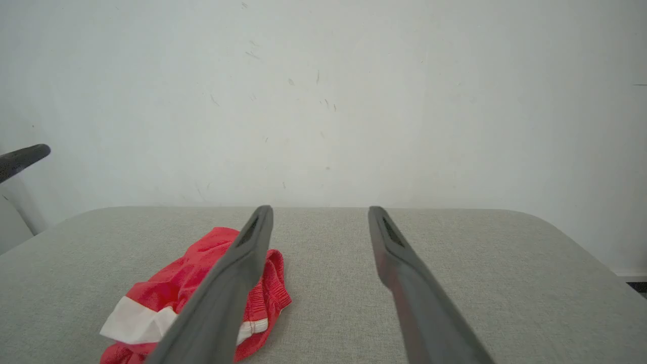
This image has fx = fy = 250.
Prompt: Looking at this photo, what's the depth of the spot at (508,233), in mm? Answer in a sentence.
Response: The spot at (508,233) sits 396 mm from the camera.

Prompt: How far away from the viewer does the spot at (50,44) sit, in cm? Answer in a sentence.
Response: From the viewpoint of this photo, the spot at (50,44) is 60.6 cm away.

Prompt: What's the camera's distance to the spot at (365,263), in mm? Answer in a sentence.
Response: The spot at (365,263) sits 340 mm from the camera.

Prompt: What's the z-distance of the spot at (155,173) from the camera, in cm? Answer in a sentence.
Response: The spot at (155,173) lies at roughly 72.9 cm from the camera.

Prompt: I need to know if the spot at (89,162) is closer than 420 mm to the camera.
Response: No

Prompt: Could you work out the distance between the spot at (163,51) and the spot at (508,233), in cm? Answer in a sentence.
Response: In the real scene, the spot at (163,51) and the spot at (508,233) are separated by 81.1 cm, point to point.

